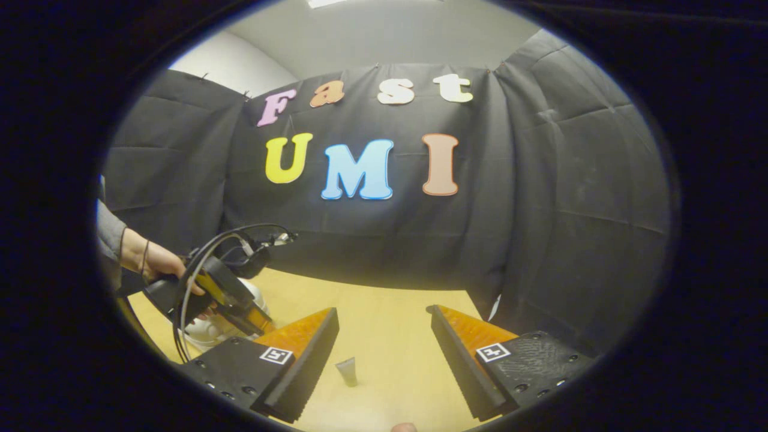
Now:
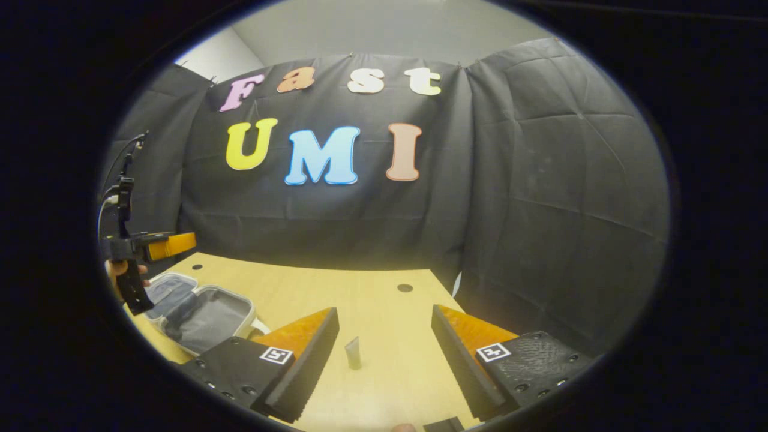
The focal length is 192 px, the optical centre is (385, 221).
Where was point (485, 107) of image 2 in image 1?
[520, 110]
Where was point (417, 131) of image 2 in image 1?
[453, 141]
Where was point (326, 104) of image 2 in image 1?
[358, 117]
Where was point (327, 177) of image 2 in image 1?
[362, 192]
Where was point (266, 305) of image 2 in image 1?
[287, 314]
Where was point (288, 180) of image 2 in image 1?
[324, 194]
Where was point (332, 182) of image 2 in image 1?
[367, 197]
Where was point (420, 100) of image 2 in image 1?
[453, 108]
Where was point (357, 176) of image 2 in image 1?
[393, 190]
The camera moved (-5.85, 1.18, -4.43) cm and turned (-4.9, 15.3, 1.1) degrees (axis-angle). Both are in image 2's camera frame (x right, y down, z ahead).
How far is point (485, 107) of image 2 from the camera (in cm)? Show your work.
Match in image 1: (520, 110)
Lens distortion: too large to triangulate
Depth by eye: about 69.0 cm
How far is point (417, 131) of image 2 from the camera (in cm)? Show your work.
Match in image 1: (453, 141)
Lens distortion: too large to triangulate
Depth by eye: about 80.2 cm
